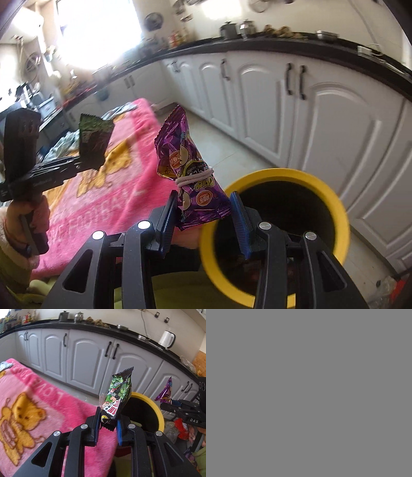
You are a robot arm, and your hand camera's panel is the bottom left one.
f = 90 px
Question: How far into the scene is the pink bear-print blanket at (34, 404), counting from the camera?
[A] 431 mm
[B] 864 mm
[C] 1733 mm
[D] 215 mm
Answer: D

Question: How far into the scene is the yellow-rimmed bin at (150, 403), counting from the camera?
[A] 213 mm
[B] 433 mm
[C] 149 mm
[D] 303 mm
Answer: B

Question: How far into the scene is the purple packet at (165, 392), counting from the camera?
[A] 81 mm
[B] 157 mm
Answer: B

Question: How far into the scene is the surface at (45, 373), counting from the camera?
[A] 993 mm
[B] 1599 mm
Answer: A

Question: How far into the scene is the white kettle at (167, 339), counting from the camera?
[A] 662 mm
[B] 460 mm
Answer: A

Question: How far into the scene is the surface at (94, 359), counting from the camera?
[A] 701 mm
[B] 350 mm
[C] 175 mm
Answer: A

